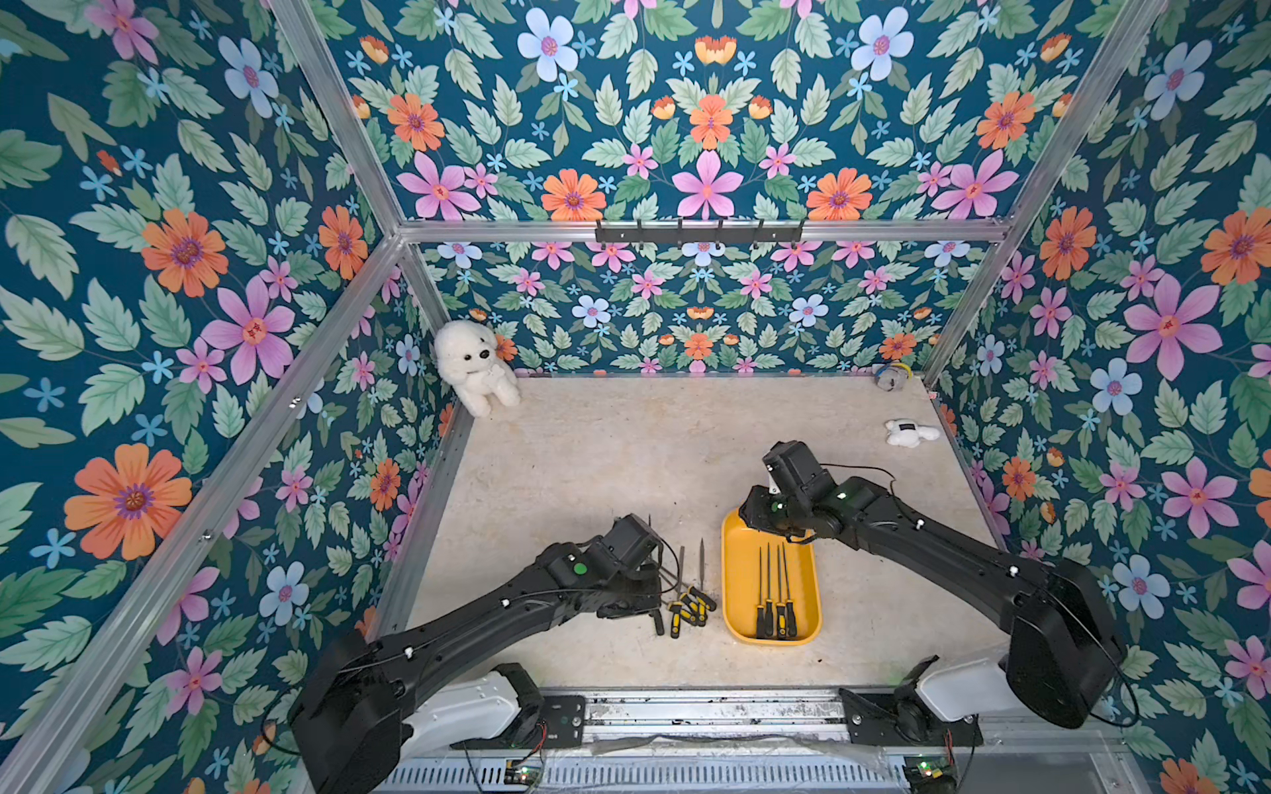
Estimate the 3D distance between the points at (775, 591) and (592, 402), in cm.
59.9
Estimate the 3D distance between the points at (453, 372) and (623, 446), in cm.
40.1
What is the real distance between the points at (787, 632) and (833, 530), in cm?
32.5
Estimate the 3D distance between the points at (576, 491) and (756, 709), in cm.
52.6
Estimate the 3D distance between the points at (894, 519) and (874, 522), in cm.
2.4
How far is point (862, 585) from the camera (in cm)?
89.3
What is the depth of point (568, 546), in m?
0.596
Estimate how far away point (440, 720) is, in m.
0.515
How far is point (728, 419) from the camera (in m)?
1.153
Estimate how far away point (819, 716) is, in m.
0.762
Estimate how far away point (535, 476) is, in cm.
105.0
